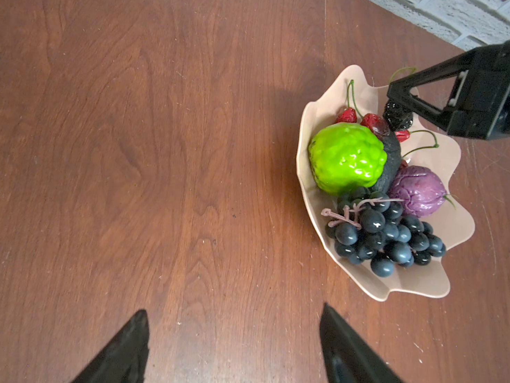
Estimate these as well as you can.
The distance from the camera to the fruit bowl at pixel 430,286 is twenty-five centimetres.
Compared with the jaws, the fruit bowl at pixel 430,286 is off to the right.
